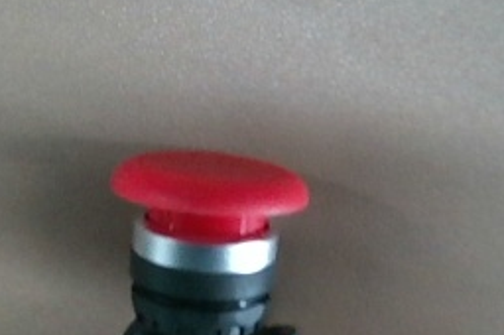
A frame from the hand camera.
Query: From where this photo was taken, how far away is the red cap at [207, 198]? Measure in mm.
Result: 142 mm
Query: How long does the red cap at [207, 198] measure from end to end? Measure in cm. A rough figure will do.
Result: 4 cm
